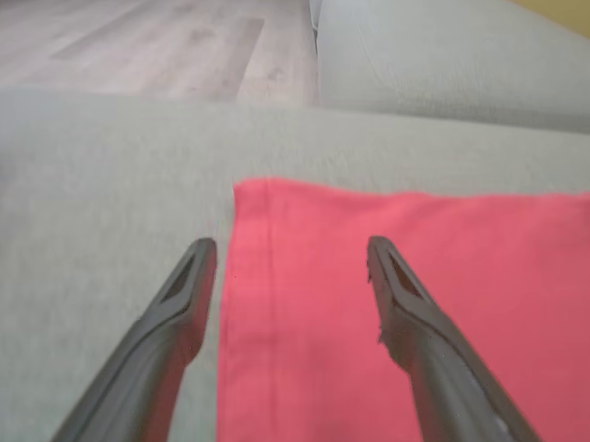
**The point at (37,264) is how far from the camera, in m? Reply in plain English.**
From the viewpoint of this photo, the point at (37,264) is 0.164 m away.

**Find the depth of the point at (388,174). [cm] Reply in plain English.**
The point at (388,174) has a depth from the camera of 24.1 cm.

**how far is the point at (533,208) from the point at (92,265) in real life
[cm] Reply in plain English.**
The point at (92,265) and the point at (533,208) are 22.9 cm apart.

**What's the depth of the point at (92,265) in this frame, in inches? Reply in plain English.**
The point at (92,265) sits 6.5 in from the camera.

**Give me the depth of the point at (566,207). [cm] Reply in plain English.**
Measured from the camera, the point at (566,207) is 21.1 cm away.

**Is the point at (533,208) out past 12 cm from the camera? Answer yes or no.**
Yes

